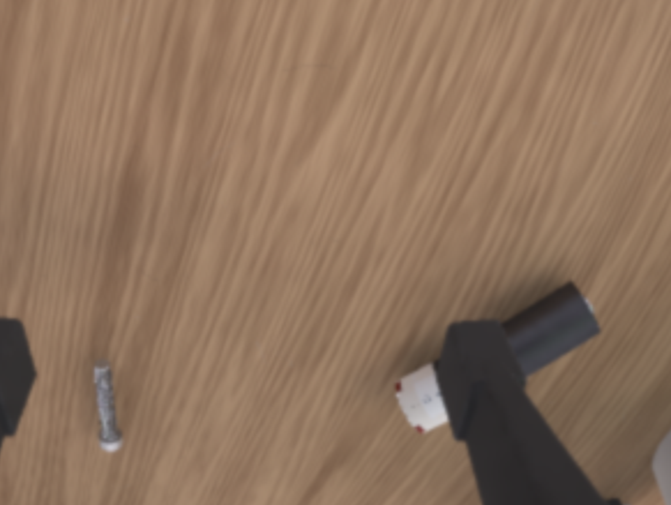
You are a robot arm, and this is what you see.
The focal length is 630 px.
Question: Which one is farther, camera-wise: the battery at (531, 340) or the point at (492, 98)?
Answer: The battery at (531, 340) is the farther one.

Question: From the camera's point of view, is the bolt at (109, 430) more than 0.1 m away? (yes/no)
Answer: yes

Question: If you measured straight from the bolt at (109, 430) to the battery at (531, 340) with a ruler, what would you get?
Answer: 15.1 cm or so.

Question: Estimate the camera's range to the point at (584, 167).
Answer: About 18.9 cm from the camera.

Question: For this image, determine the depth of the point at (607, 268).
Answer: Depth: 21.1 cm.

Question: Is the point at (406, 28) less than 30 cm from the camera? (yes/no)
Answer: yes

